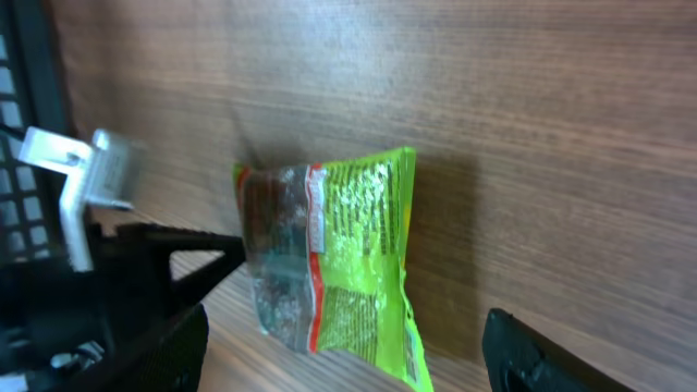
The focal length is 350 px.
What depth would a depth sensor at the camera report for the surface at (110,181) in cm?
It's roughly 19 centimeters from the lens.

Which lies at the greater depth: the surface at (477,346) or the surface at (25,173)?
The surface at (25,173), by depth.

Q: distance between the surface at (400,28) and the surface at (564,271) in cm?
Just about 15 centimeters.

